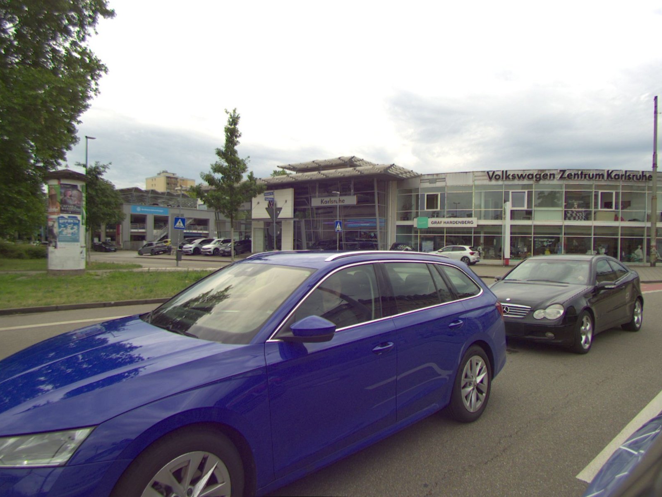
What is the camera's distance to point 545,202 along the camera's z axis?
36.0 meters

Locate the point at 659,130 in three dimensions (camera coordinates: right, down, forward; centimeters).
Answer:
(2447, -848, 3237)

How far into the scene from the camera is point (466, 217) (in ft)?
112

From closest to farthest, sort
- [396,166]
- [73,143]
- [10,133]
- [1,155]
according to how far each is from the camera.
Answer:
[10,133]
[1,155]
[73,143]
[396,166]

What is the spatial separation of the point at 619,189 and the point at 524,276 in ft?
103

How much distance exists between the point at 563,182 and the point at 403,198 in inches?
492

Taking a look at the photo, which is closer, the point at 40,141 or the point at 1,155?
the point at 40,141

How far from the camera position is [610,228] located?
34628 millimetres

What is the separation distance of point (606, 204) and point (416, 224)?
16.3 metres

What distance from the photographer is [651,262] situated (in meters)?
33.7

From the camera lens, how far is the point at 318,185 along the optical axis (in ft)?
143

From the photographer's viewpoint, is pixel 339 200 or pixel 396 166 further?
pixel 339 200

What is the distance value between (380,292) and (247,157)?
538 inches

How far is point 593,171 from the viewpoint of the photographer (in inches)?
1291

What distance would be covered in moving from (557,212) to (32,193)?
36.8 meters

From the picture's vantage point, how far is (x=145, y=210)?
66.7 metres

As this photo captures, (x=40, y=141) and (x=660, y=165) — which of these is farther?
(x=660, y=165)

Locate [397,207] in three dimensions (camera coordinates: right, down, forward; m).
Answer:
(5.98, -3.56, 37.41)

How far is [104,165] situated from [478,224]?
27.6 meters

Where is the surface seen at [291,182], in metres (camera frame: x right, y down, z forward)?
(-3.80, -6.11, 39.23)

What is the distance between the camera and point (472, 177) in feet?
112

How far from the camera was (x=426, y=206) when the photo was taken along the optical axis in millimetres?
40757

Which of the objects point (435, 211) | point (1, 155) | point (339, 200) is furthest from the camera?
point (435, 211)
